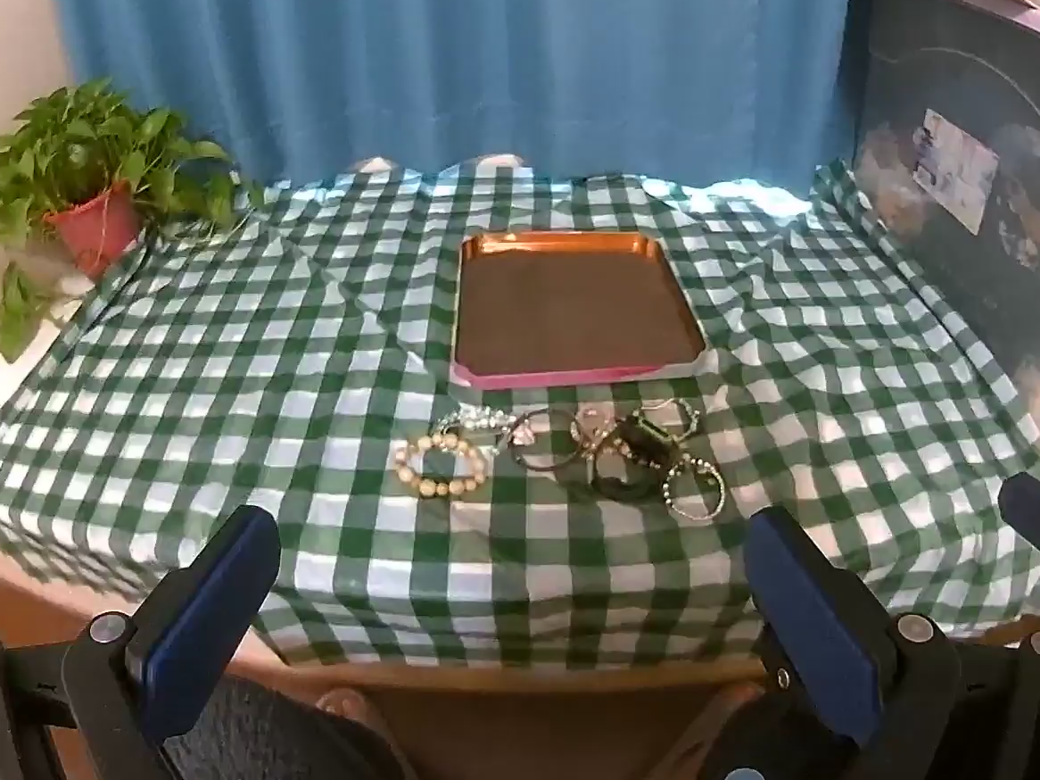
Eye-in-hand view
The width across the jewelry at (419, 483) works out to 75 millimeters.
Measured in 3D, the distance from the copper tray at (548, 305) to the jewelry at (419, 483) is 259 millimeters.
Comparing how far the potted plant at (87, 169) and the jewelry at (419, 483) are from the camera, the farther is the potted plant.
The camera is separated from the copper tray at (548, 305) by 599 millimeters.
